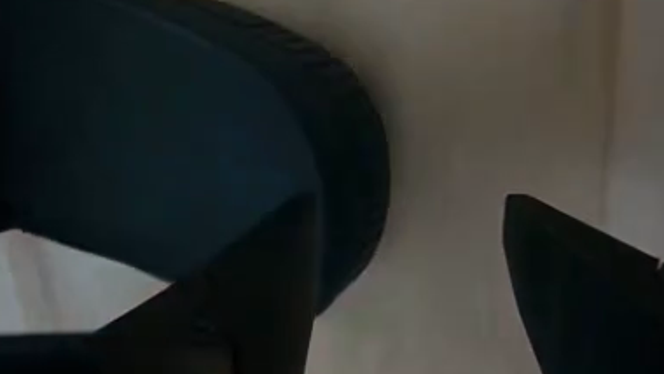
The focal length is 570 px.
Q: Test item: indicate whether the black slide located at 96,110 is located left or right of the gripper.
A: Left
Q: What distance is the black slide located at 96,110 from the camera at, in m? No need to be exact.
A: 0.16 m
